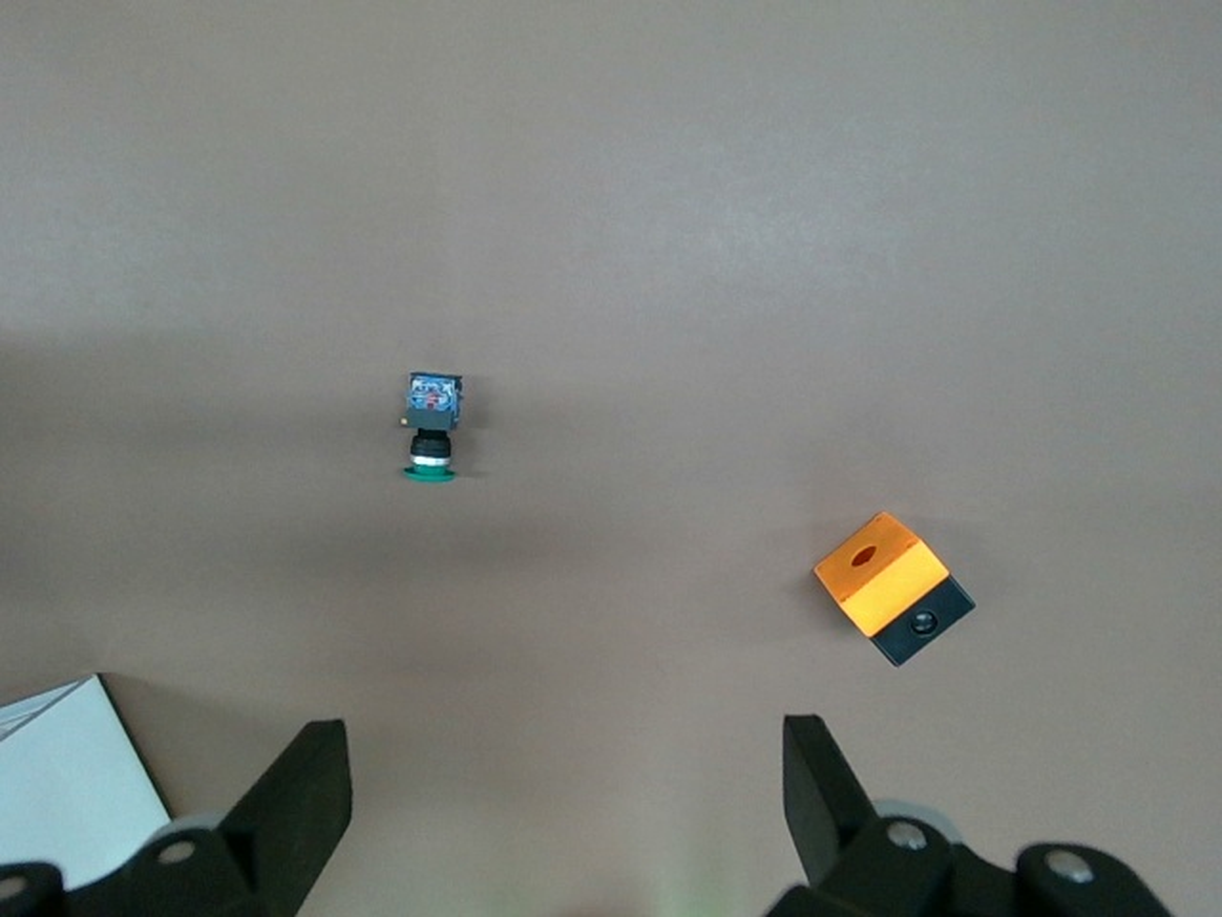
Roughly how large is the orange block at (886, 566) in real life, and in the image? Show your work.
True size ≈ 7.0 cm
Opposite edges: (840, 604), (920, 539)
Apparent size = √((920 − 840)² + (604 − 539)²) = 103 px
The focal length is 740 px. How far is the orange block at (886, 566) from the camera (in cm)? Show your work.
Distance = focal length × true size ÷ apparent size = 740 × 7.0 ÷ 103 = 50.3 cm
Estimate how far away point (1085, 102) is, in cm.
50.8
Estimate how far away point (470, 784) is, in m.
0.63
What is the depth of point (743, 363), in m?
0.55
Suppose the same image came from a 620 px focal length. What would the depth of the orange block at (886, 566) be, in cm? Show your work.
Distance = focal length × true size ÷ apparent size = 620 × 7.0 ÷ 103 = 42.1 cm
